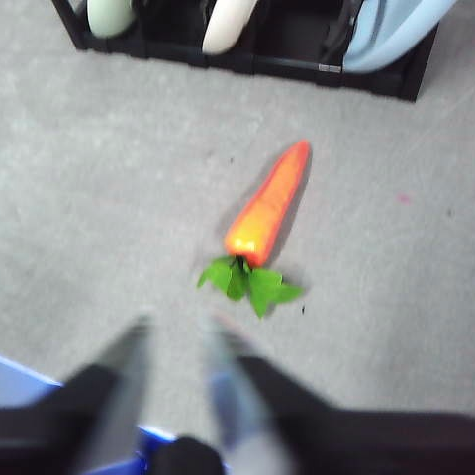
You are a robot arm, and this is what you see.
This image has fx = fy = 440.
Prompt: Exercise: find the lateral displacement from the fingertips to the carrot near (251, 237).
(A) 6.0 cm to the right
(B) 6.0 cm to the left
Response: (A) 6.0 cm to the right

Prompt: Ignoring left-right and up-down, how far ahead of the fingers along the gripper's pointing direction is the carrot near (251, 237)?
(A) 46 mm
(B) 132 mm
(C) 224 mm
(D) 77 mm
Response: (C) 224 mm

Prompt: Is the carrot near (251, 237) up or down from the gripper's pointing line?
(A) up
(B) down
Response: (B) down

